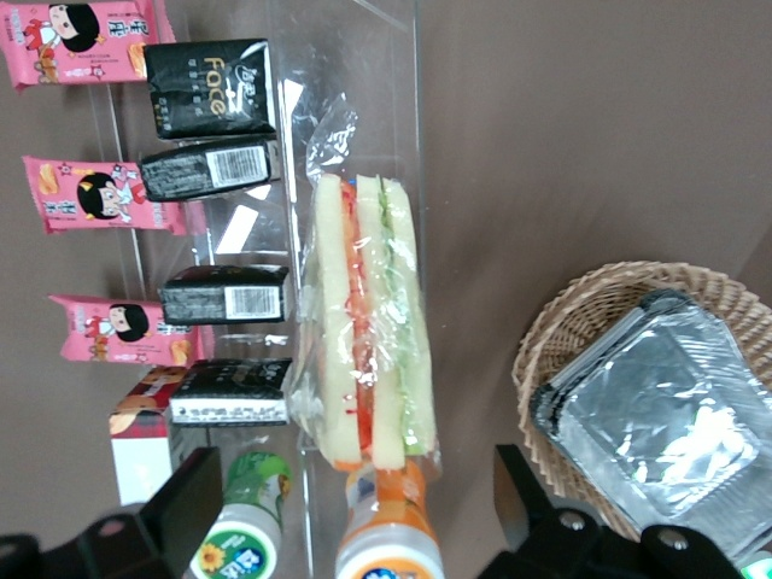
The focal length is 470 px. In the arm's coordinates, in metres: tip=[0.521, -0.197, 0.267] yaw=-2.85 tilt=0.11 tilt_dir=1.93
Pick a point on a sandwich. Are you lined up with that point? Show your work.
Sandwich: at (368, 326)
Spot straight below the gripper: (366, 410)
Offset right in the picture ≈ 0.000 m
Offset up in the picture ≈ 0.025 m
Picture right, in the arm's axes = (cos(yaw), sin(yaw)) = (cos(-2.85), sin(-2.85)) = (-0.958, -0.287)
Picture up, in the arm's axes = (-sin(yaw), cos(yaw)) = (0.287, -0.958)
Move = offset right × picture right + offset up × picture up = 0.000 × (-0.958, -0.287) + 0.025 × (0.287, -0.958) = (0.007, -0.024) m
Goal = tip + move = (0.521, -0.197) + (0.007, -0.024) = (0.528, -0.221) m
Distance to move = √(0.007² + (-0.024)²) = 0.025 m
Lined up (within 0.02 m)? 0.025 ≥ 0.02, so no
